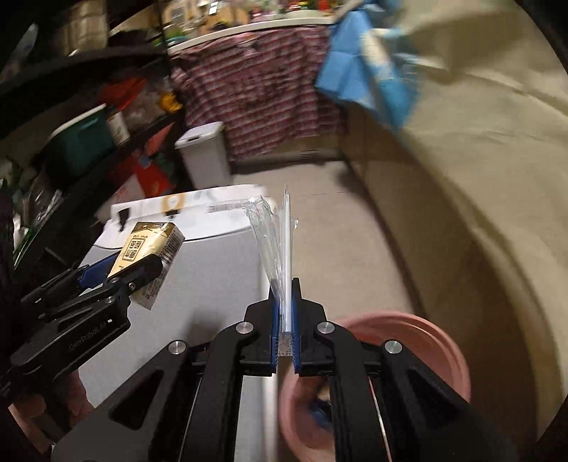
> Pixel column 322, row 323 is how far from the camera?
3.1 inches
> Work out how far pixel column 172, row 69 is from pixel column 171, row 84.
3.2 inches
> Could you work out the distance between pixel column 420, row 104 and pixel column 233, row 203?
15.3 inches
